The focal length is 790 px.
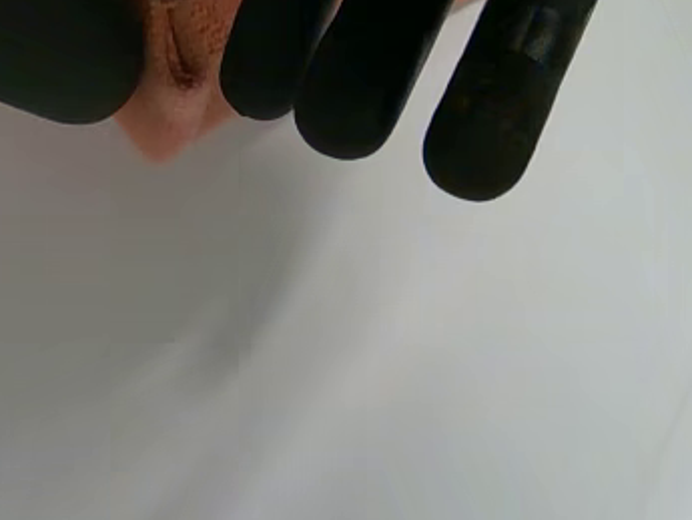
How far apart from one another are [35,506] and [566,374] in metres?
0.178

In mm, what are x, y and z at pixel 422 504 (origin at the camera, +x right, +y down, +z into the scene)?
(20, 65, 225)

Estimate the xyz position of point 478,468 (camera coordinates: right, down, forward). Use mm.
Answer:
(37, 59, 241)

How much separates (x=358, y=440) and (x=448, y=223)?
0.082 meters

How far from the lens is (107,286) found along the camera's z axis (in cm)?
18.7

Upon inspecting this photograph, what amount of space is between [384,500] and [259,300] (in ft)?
0.202

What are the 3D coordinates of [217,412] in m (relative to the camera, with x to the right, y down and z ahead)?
(-0.032, 0.037, 0.195)

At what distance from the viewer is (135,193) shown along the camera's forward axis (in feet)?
0.651

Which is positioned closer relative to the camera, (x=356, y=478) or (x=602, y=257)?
(x=356, y=478)

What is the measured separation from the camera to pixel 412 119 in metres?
0.273

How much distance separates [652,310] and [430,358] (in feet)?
0.398

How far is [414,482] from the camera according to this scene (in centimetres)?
22.6

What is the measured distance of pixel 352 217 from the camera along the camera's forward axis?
9.50 inches

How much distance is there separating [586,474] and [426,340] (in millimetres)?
72

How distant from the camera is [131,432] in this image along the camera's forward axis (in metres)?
0.181

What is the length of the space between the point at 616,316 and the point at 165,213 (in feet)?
0.589

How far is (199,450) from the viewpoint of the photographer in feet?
0.622

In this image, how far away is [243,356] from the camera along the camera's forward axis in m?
0.204

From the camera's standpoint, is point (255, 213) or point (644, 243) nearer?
point (255, 213)

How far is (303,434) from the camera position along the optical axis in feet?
0.684

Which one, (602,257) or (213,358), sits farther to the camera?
(602,257)
